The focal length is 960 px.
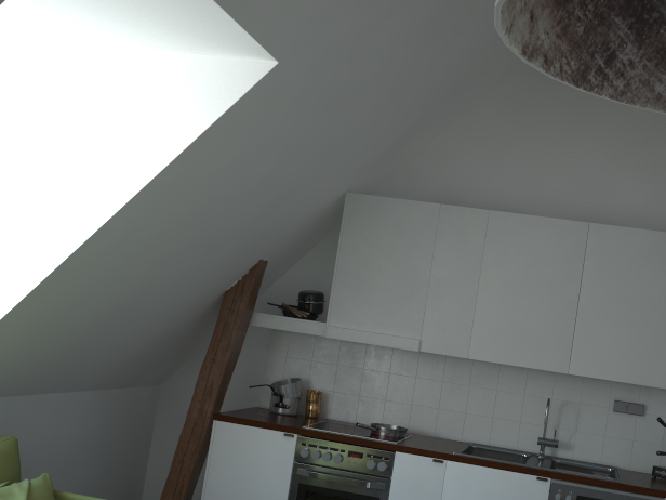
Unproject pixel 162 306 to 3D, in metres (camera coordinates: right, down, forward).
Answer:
(-0.94, 0.32, 5.43)

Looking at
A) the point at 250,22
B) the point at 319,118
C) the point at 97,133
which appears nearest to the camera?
the point at 250,22

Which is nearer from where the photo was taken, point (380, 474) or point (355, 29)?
point (355, 29)

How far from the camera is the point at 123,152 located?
414cm

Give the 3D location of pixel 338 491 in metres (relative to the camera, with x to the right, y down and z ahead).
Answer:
(0.03, 1.39, 5.50)

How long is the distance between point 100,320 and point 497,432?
8.49 feet

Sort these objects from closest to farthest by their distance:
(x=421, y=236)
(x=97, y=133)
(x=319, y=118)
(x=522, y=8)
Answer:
(x=522, y=8), (x=97, y=133), (x=319, y=118), (x=421, y=236)

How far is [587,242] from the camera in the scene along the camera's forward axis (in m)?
5.56

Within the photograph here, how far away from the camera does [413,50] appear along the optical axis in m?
4.87

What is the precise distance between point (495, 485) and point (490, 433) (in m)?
0.78

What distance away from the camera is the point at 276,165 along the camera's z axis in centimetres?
487

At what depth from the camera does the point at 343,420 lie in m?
6.29

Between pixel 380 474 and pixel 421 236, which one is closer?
pixel 380 474

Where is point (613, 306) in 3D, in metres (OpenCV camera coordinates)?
(1.64, 0.33, 5.48)

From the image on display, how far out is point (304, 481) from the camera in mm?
5558

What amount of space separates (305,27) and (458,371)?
293cm

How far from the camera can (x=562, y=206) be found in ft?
19.9

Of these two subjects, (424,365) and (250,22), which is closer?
(250,22)

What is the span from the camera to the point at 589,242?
18.2 ft

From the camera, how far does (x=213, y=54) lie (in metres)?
4.06

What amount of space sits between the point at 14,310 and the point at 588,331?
3129mm

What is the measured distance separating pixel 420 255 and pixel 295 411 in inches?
52.1

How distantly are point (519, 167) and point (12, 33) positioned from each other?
3.22 m
